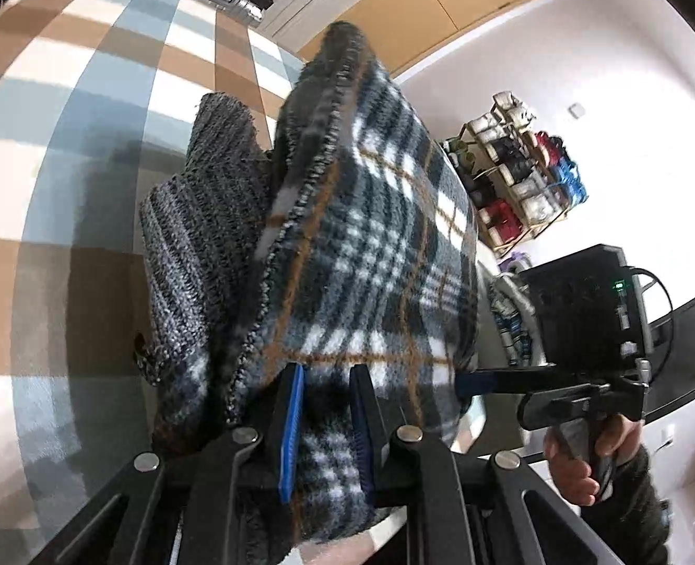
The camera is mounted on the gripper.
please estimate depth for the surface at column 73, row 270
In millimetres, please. 114 millimetres
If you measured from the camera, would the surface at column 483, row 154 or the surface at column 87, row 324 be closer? The surface at column 87, row 324
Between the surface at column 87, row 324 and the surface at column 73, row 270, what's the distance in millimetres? 28 millimetres
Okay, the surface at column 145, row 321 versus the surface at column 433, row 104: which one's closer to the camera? The surface at column 145, row 321
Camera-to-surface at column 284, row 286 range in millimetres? 106 millimetres
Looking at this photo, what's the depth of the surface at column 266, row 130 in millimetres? 297 millimetres
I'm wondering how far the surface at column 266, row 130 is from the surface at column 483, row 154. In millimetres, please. 1481 millimetres
